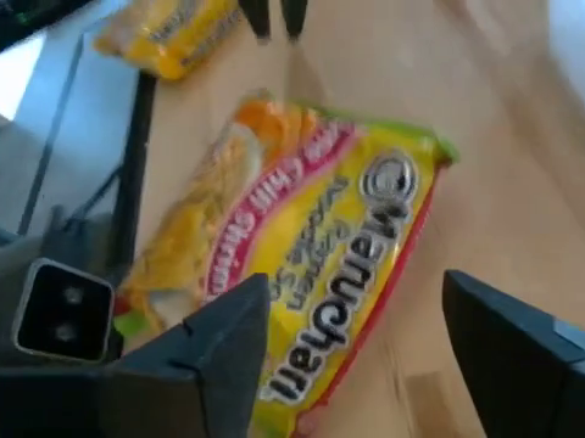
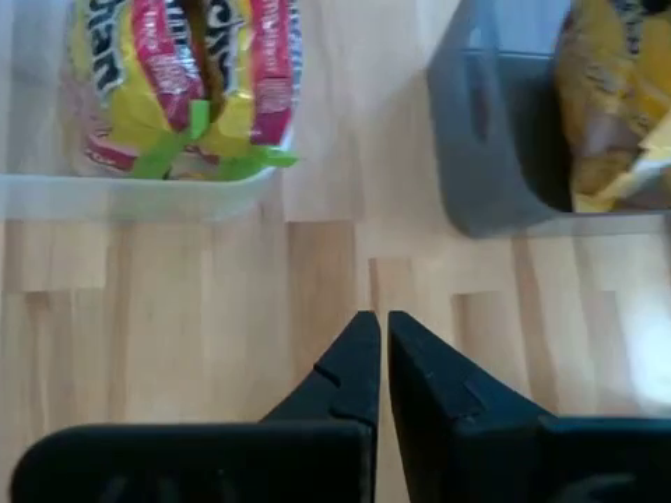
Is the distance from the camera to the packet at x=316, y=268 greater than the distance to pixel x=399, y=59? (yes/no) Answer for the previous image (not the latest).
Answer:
no
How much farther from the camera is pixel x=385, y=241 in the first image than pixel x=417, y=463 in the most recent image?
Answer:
0.063 m
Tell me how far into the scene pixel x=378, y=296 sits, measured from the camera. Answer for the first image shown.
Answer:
0.139 m
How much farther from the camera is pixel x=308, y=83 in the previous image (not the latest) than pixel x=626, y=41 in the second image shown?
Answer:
0.063 m
